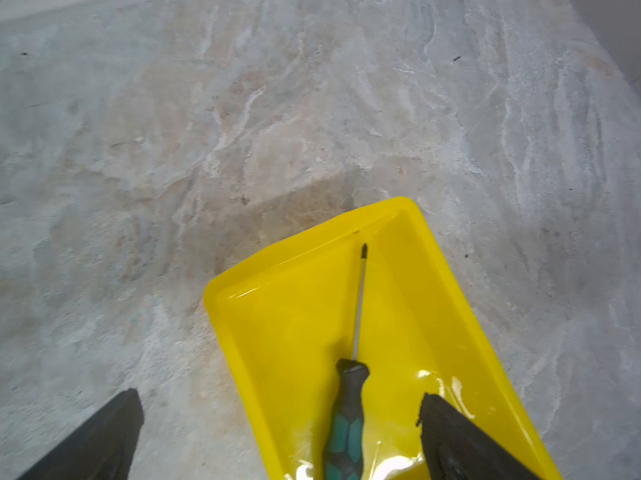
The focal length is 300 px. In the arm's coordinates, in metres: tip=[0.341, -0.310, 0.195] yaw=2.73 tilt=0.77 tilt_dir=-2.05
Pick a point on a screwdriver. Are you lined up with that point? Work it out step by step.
Screwdriver: at (343, 448)
Where the gripper would land if lowered straight down: (269, 351)
Error right in the picture ≈ 0.059 m
Error up in the picture ≈ -0.067 m
Picture right, in the arm's axes = (cos(yaw), sin(yaw)) = (cos(2.73), sin(2.73)) = (-0.916, 0.400)
Picture up, in the arm's axes = (-sin(yaw), cos(yaw)) = (-0.400, -0.916)
Move = error right × picture right + error up × picture up = 0.059 × (-0.916, 0.400) + (-0.067) × (-0.400, -0.916) = (-0.027, 0.085) m
Goal = tip + move = (0.341, -0.310) + (-0.027, 0.085) = (0.314, -0.225) m
Length of the move = √((-0.027)² + 0.085²) = 0.089 m
Lined up (within 0.02 m)? 0.089 ≥ 0.02, so no
